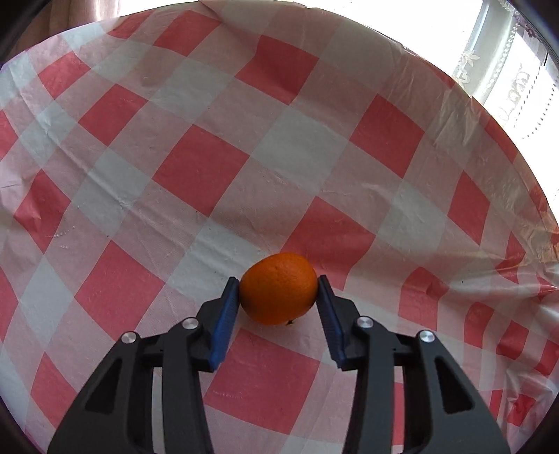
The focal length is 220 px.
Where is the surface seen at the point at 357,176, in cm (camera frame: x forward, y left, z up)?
(15.2, -5.9, 4.0)

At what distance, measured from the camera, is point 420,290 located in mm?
160

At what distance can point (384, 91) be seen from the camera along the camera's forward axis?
0.134 metres

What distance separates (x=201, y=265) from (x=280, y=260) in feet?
0.192

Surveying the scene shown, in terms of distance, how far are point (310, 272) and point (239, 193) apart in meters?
0.076

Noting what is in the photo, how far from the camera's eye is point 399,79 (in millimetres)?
125

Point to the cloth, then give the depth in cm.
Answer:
(209, 168), 14.7 cm

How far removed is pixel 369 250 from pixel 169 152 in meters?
0.169

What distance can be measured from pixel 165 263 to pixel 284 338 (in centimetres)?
9.2

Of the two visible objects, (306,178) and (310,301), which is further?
(306,178)

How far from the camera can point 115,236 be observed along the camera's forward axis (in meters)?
0.125

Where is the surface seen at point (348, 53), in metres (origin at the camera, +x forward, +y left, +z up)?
(0.125, -0.057, 0.144)

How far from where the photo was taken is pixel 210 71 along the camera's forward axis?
0.465ft

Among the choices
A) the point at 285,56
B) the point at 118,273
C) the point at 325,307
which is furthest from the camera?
the point at 285,56

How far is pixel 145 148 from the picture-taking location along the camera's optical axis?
0.451 feet

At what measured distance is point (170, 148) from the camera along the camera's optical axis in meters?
0.142

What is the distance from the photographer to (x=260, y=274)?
10.6cm

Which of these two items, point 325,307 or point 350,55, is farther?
point 350,55
